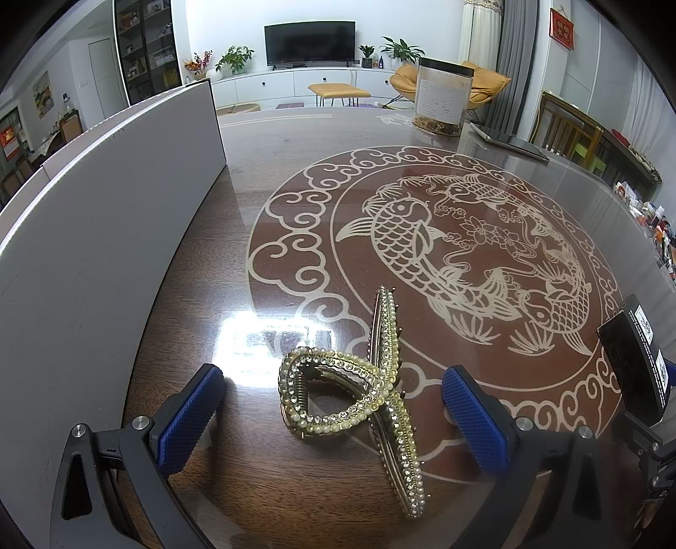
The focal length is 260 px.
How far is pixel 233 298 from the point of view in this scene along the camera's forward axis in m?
0.143

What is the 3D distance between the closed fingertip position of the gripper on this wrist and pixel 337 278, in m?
0.048

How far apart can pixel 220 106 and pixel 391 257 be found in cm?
301.4

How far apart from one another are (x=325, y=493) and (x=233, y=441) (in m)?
0.047

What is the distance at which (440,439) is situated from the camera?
9.7 cm

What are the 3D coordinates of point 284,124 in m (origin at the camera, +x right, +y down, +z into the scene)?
(-0.069, -0.249, 0.322)

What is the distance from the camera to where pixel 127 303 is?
0.112 metres

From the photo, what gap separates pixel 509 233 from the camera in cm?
18.0

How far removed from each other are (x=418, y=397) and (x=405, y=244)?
0.328 feet

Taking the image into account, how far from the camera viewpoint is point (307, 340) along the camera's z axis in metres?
0.128

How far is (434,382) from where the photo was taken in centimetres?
11.4

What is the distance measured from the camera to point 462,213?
0.192m

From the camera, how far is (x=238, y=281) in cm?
15.0

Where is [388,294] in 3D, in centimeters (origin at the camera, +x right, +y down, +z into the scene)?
(2.7, 0.1, 12.2)

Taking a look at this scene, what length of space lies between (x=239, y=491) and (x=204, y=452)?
0.025m

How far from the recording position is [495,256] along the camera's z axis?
6.43 inches

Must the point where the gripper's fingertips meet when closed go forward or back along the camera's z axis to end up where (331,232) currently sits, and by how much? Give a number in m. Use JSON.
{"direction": "forward", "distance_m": 0.044}

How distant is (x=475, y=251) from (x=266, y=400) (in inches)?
6.49

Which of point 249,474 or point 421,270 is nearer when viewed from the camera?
point 249,474

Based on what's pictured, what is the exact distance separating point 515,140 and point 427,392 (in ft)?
1.659

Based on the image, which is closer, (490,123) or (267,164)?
(267,164)

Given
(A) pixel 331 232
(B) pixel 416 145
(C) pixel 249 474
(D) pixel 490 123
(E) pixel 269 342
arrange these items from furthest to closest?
(D) pixel 490 123 > (B) pixel 416 145 > (A) pixel 331 232 > (E) pixel 269 342 > (C) pixel 249 474

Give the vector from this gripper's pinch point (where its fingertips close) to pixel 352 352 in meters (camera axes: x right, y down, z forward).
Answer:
(0.010, -0.006, -0.007)

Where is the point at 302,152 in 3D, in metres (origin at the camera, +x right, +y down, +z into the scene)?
(-0.032, -0.154, 0.255)

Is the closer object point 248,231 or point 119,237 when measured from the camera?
point 119,237

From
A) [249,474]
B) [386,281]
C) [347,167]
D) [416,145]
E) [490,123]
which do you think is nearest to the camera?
[249,474]

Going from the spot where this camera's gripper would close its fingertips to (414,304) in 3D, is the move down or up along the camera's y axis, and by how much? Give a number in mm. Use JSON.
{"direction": "up", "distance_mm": 28}
